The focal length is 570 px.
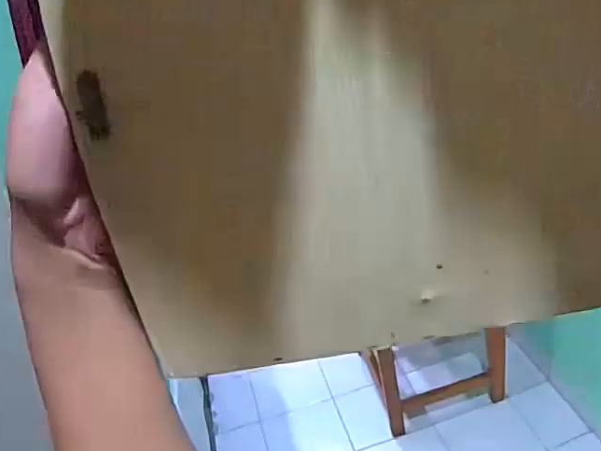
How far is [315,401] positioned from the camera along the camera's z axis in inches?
88.49

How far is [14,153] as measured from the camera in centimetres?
21.7

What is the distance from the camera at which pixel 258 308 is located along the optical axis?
0.26m

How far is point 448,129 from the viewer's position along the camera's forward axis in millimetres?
214

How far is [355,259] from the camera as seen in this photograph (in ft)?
0.80

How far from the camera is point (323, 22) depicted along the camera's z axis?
19.7cm

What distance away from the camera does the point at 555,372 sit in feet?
6.25

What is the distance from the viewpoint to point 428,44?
0.20 meters

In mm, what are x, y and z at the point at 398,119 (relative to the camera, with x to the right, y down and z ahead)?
(36, -41, 213)

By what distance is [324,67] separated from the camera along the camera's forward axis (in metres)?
0.20

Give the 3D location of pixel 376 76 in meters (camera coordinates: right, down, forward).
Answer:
(0.026, -0.055, 0.205)
